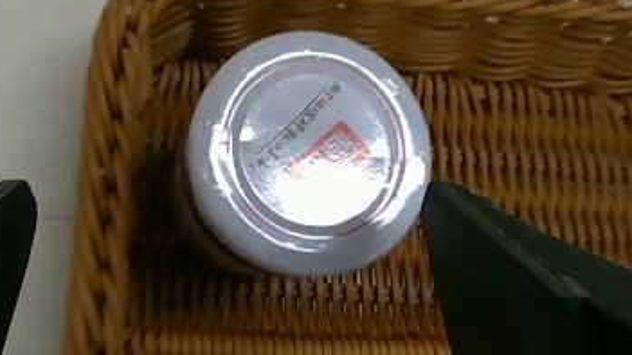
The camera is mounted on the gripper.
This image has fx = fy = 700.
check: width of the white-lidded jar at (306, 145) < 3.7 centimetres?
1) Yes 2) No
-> 2)
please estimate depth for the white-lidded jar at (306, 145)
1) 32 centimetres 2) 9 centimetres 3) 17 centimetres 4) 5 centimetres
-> 3)
